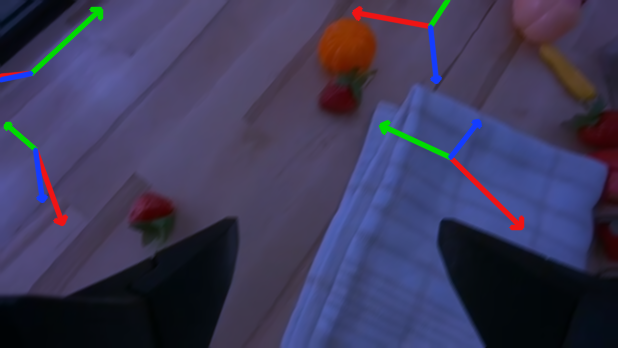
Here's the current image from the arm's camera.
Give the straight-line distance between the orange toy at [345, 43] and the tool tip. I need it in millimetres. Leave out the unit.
211

